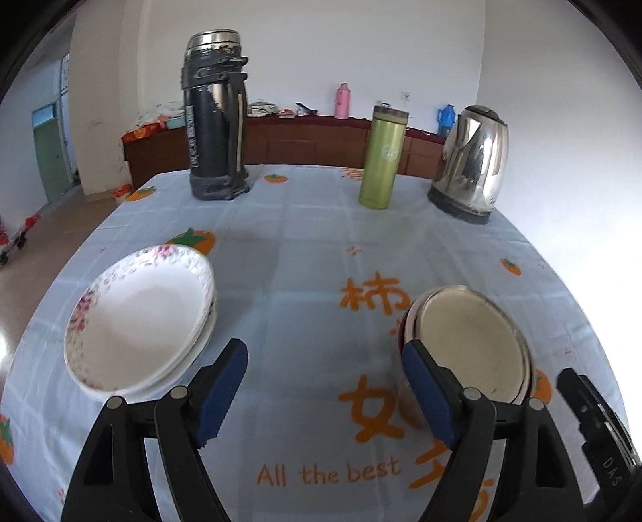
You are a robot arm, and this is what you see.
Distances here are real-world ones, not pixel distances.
The spot at [517, 216] and the spot at [452, 98] are 139 cm apart.
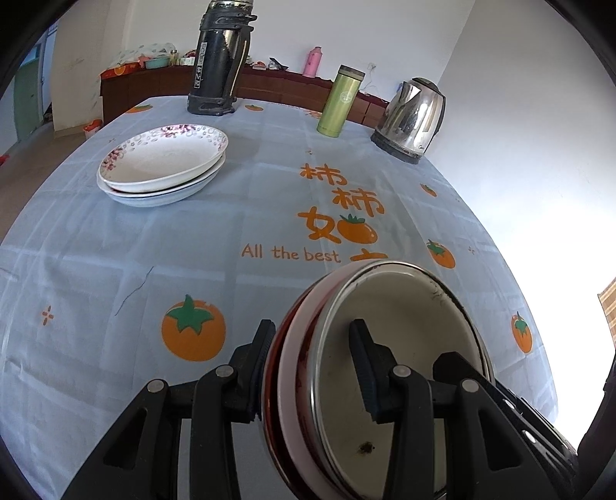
The spot at [208, 362] and the spot at [252, 385] are 10 cm apart.
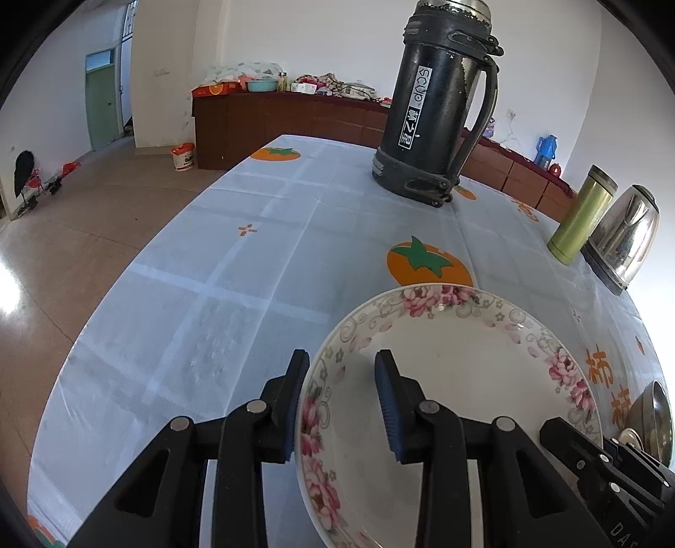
The spot at [186, 353] and the spot at [161, 290] are 7 cm apart.
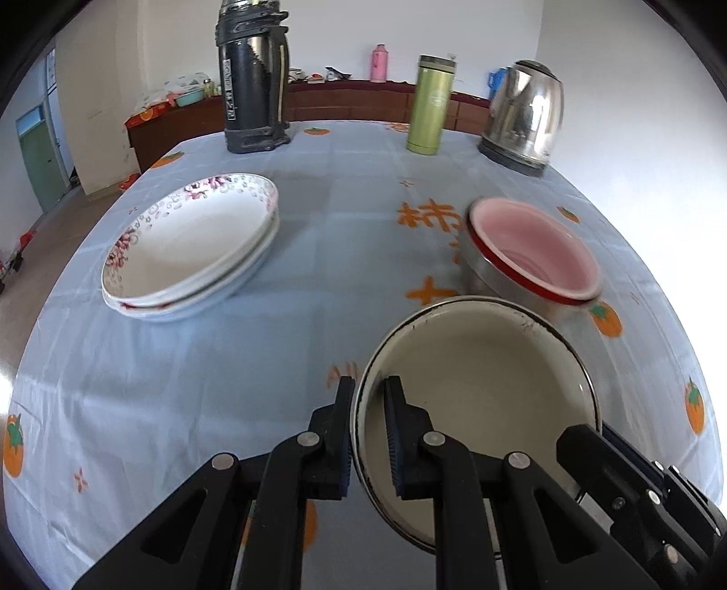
The spot at [291, 81] and the spot at [477, 242] are 234 cm apart.
